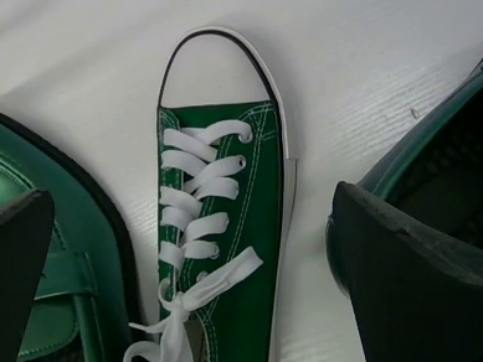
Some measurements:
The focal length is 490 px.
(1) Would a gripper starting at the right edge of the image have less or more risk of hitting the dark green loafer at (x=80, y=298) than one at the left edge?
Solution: Less.
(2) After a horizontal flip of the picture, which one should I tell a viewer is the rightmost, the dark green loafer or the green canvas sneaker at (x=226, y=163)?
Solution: The dark green loafer.
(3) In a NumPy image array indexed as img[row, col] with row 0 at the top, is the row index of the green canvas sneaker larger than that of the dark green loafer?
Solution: No.
